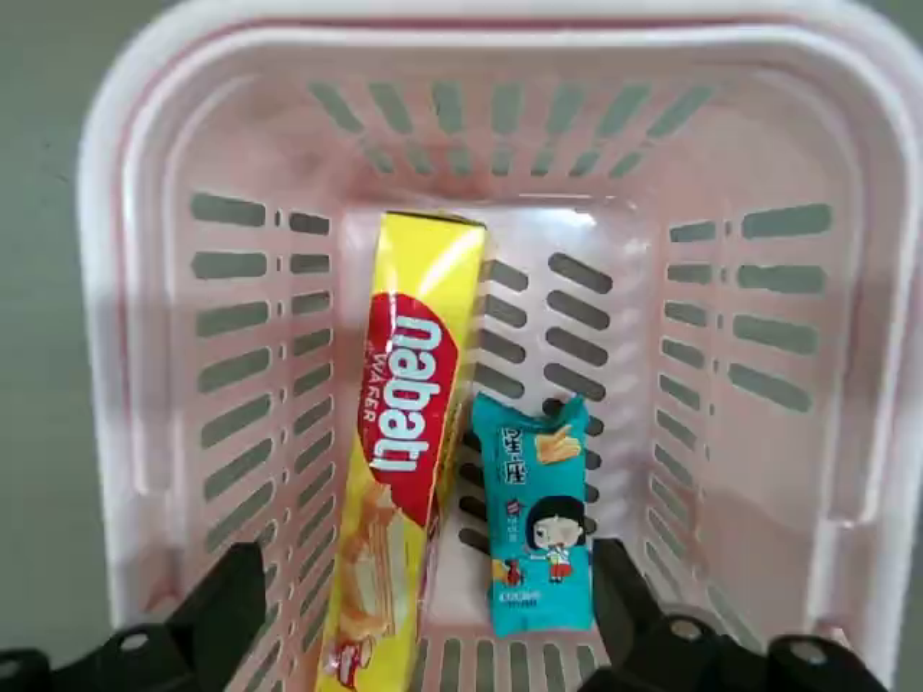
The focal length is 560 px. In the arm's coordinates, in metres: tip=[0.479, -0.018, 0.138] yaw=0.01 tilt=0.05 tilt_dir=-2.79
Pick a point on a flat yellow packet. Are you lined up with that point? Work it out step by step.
Flat yellow packet: at (398, 476)
Where the gripper would land: (448, 471)
Gap right in the image ≈ -0.016 m
Gap up in the image ≈ 0.004 m
Image right, in the arm's axes = (cos(yaw), sin(yaw)) = (cos(0.01), sin(0.01)) = (1.000, 0.010)
Image up, in the arm's axes = (-sin(yaw), cos(yaw)) = (-0.010, 1.000)
Move = gap right × image right + gap up × image up = -0.016 × (1.000, 0.010) + 0.004 × (-0.010, 1.000) = (-0.016, 0.004) m
New position = tip + move = (0.479, -0.018) + (-0.016, 0.004) = (0.463, -0.014) m
Distance to move = √((-0.016)² + 0.004²) = 0.016 m
Lined up (within 0.02 m)? 0.016 < 0.02, so yes
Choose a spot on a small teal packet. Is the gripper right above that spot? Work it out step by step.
Small teal packet: at (537, 515)
Where the gripper would land: (448, 471)
Gap right in the image ≈ 0.038 m
Gap up in the image ≈ -0.036 m
Image right, in the arm's axes = (cos(yaw), sin(yaw)) = (cos(0.01), sin(0.01)) = (1.000, 0.010)
Image up, in the arm's axes = (-sin(yaw), cos(yaw)) = (-0.010, 1.000)
Move = gap right × image right + gap up × image up = 0.038 × (1.000, 0.010) + (-0.036) × (-0.010, 1.000) = (0.038, -0.036) m
New position = tip + move = (0.479, -0.018) + (0.038, -0.036) = (0.517, -0.054) m
Distance to move = √(0.038² + (-0.036)²) = 0.052 m
Lined up (within 0.02 m)? 0.052 ≥ 0.02, so no
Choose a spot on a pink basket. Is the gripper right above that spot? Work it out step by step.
Pink basket: at (130, 290)
Where the gripper would land: (448, 471)
Gap right in the image ≈ -0.070 m
Gap up in the image ≈ 0.072 m
Image right, in the arm's axes = (cos(yaw), sin(yaw)) = (cos(0.01), sin(0.01)) = (1.000, 0.010)
Image up, in the arm's axes = (-sin(yaw), cos(yaw)) = (-0.010, 1.000)
Move = gap right × image right + gap up × image up = -0.070 × (1.000, 0.010) + 0.072 × (-0.010, 1.000) = (-0.071, 0.071) m
New position = tip + move = (0.479, -0.018) + (-0.071, 0.071) = (0.408, 0.053) m
Distance to move = √((-0.071)² + 0.071²) = 0.100 m
Lined up (within 0.02 m)? 0.100 ≥ 0.02, so no
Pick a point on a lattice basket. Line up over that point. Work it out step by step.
Lattice basket: at (172, 85)
Where the gripper would land: (448, 471)
Gap right in the image ≈ -0.056 m
Gap up in the image ≈ 0.118 m
Image right, in the arm's axes = (cos(yaw), sin(yaw)) = (cos(0.01), sin(0.01)) = (1.000, 0.010)
Image up, in the arm's axes = (-sin(yaw), cos(yaw)) = (-0.010, 1.000)
Move = gap right × image right + gap up × image up = -0.056 × (1.000, 0.010) + 0.118 × (-0.010, 1.000) = (-0.057, 0.117) m
New position = tip + move = (0.479, -0.018) + (-0.057, 0.117) = (0.422, 0.099) m
Distance to move = √((-0.057)² + 0.117²) = 0.130 m
Lined up already (within 0.02 m)? 0.130 ≥ 0.02, so no
